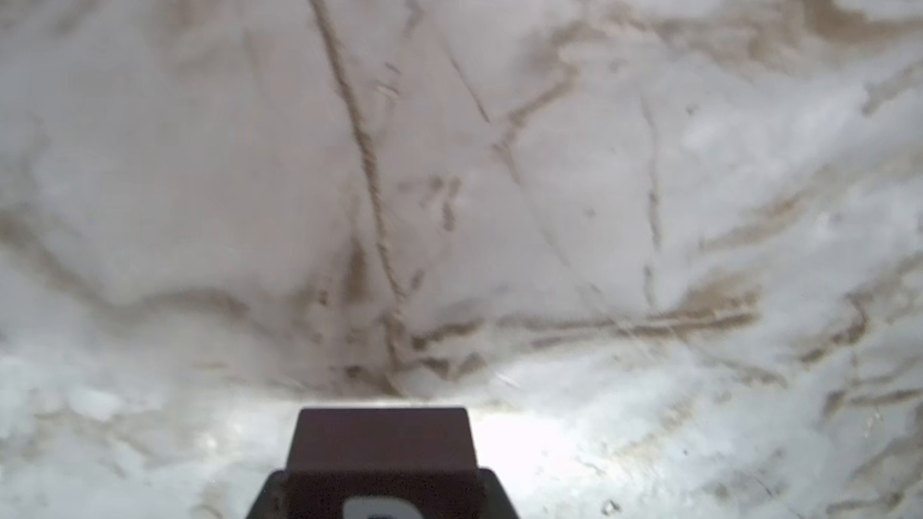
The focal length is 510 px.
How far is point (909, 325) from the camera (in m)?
0.12
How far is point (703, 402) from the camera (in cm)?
11.9
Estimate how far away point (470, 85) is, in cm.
10.7
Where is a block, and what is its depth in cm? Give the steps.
Pixel: (380, 466)
Edges: (288, 511), (477, 511)
Size in the image = 477 - 288 = 189 px
Actual size ≈ 3.0 cm
Distance from the camera = focal length × actual size / size in the image = 510 × 3.0 / 189 = 8.1 cm
